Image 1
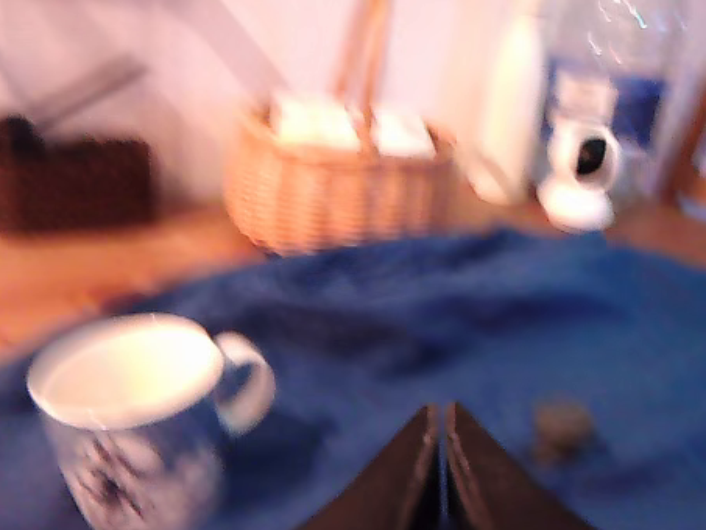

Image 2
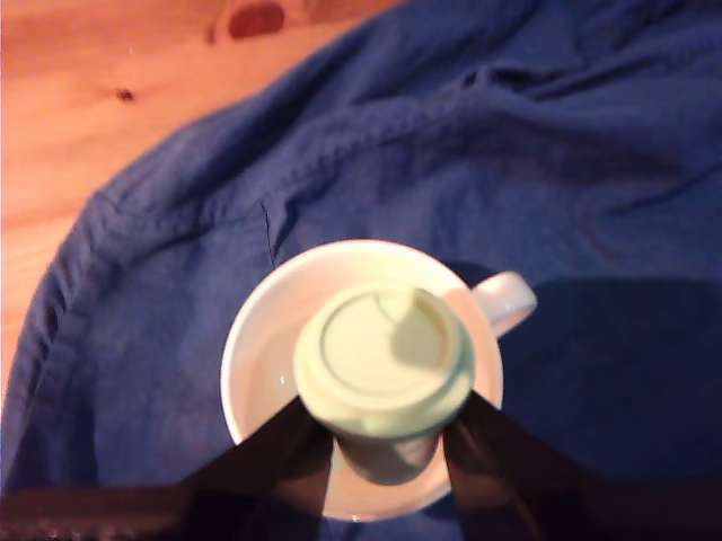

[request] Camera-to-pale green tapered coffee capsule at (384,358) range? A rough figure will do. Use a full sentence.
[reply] The distance from the camera to the pale green tapered coffee capsule at (384,358) is 9 cm.
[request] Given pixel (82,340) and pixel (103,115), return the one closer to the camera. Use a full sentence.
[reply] Of pixel (82,340) and pixel (103,115), the camera is closer to pixel (82,340).
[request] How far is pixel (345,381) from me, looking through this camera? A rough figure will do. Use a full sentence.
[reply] The depth of pixel (345,381) is 9 cm.
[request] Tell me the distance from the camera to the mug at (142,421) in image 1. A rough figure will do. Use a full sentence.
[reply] The camera sees the mug at (142,421) in image 1 at a depth of 32 cm.
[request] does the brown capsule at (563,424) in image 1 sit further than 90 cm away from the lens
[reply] No.
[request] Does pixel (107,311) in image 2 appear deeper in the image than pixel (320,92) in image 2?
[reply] No.
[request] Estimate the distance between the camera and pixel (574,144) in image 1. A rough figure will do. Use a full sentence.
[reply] The scene depth at pixel (574,144) in image 1 is 80 cm.
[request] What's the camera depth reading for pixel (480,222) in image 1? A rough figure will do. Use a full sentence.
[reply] The camera is separated from pixel (480,222) in image 1 by 80 cm.
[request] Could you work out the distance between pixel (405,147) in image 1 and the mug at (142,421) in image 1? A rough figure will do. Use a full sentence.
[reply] Going straight from pixel (405,147) in image 1 to the mug at (142,421) in image 1 covers 39 cm.
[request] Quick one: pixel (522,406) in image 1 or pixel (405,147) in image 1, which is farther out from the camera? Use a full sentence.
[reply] Looking at pixel (405,147) in image 1 and pixel (522,406) in image 1, the one further back is pixel (405,147) in image 1.
